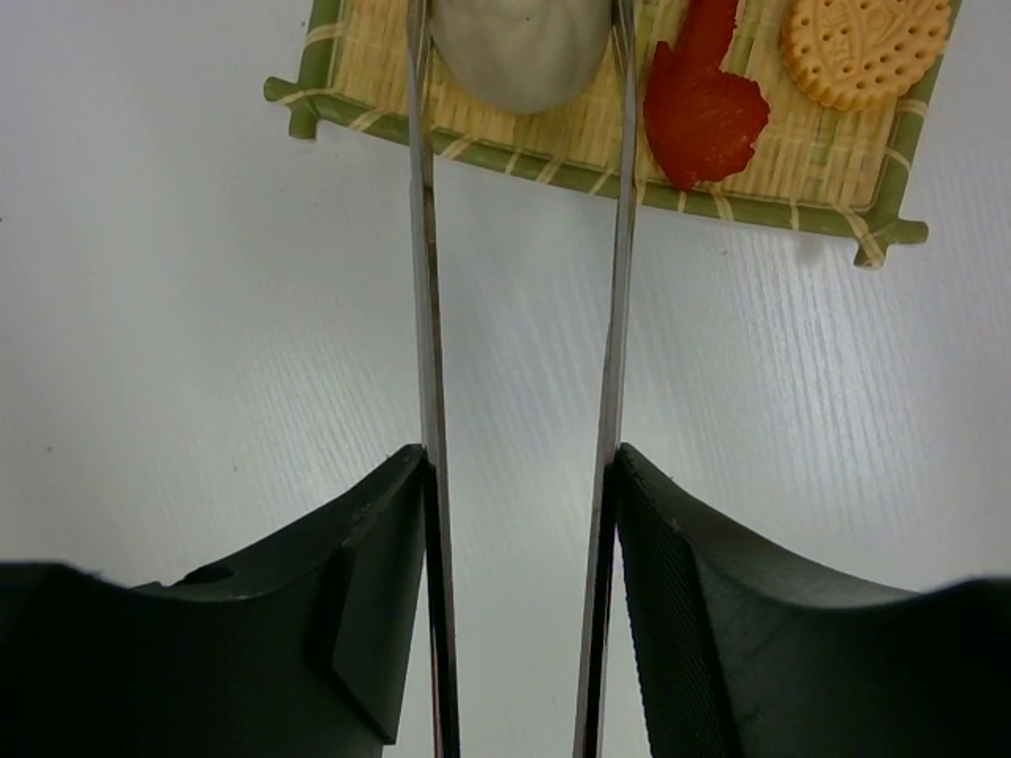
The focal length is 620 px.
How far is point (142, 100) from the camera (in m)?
0.237
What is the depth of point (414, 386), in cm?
25.2
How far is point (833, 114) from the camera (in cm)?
20.8
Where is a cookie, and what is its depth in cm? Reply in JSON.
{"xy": [855, 54], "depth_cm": 19.5}
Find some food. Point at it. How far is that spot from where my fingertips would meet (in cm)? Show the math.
Where the fingertips would meet: pixel (517, 459), depth ≈ 14.9 cm
Food: pixel (703, 111), depth ≈ 20.2 cm
Ahead = object depth - fingertip depth = 20.2 - 14.9 = 5.3 cm
Right of the fingertips ≈ 6.2 cm
Down from the fingertips ≈ -10.8 cm
Total distance = √(ahead² + right² + down²) = √(5.3² + 6.2² + (-10.8)²) = 13.5 cm
